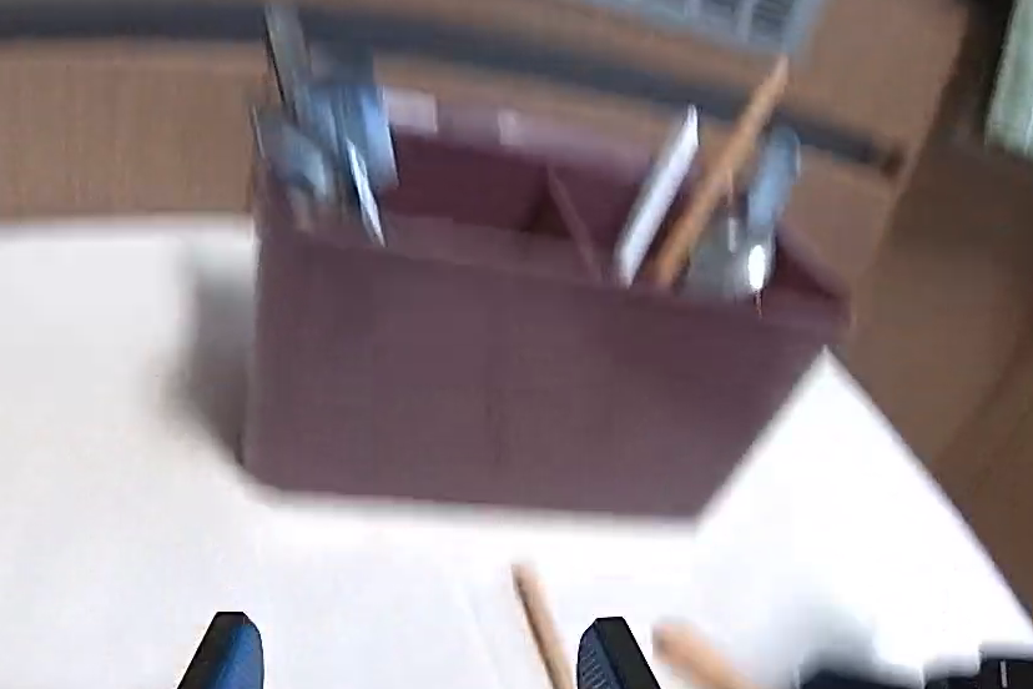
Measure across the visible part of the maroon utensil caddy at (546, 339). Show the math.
Actual size ≈ 12.3 cm
Opposite edges: (536, 509), (558, 140)
Size in the image = √((558 − 536)² + (509 − 140)²) = 370 px
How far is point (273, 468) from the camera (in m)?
0.228
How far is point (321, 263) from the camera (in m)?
0.177
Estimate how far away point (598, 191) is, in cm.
25.1
